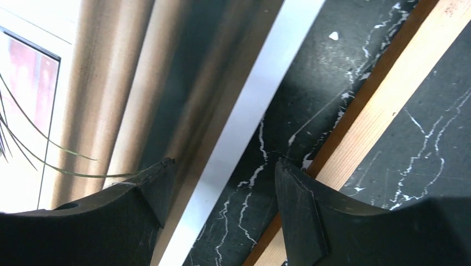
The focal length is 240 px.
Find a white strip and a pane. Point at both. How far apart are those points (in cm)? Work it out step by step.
White strip: at (298, 12), depth ≈ 11.8 cm
Pane: at (28, 67), depth ≈ 15.9 cm
Gap in the image plane ≈ 17.0 cm
Depth gap = 15.9 - 11.8 = 4.1 cm
Distance = √(gap in the image plane² + depth gap²) = √(17.0² + 4.1²) = 17.5 cm
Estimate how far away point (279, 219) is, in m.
0.16
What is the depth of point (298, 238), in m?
0.10
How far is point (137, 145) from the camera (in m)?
0.16
